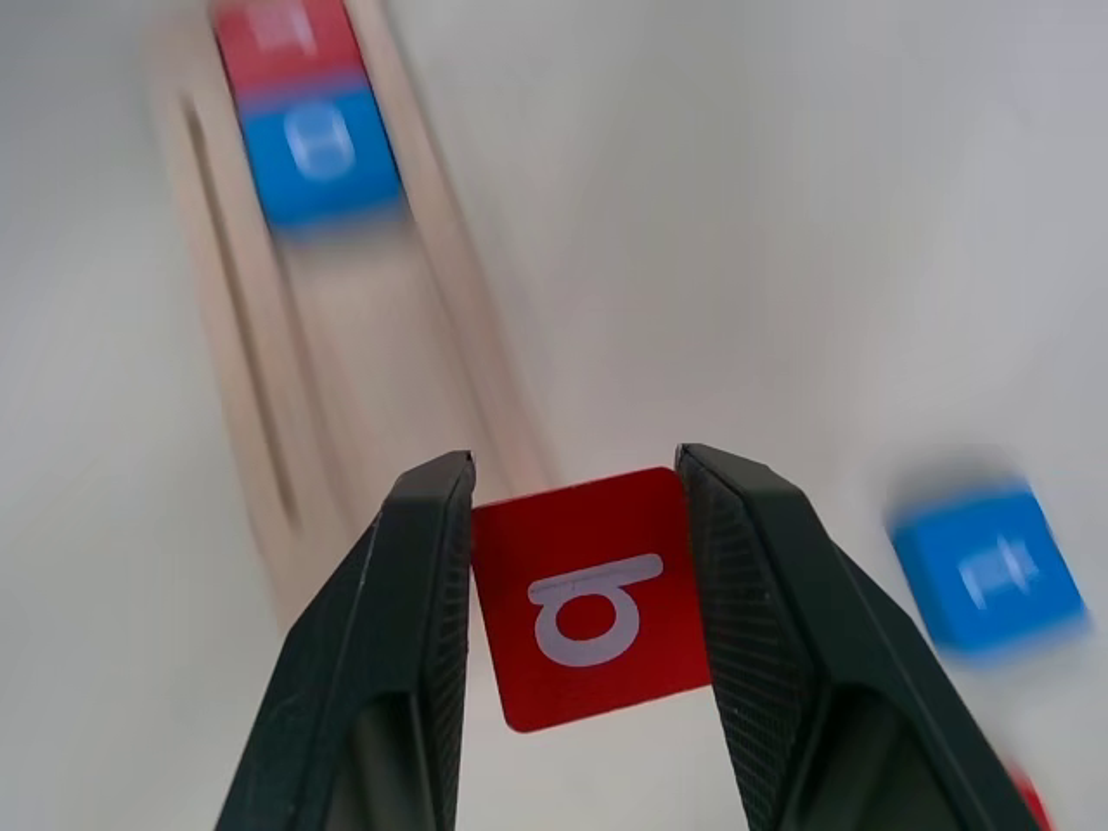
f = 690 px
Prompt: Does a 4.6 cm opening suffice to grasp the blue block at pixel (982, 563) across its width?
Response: yes

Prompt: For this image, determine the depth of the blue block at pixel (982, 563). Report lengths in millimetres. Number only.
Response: 144

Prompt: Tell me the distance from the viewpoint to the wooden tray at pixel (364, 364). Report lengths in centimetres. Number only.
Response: 15.7

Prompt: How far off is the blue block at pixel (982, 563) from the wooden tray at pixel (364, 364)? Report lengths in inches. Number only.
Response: 5.6

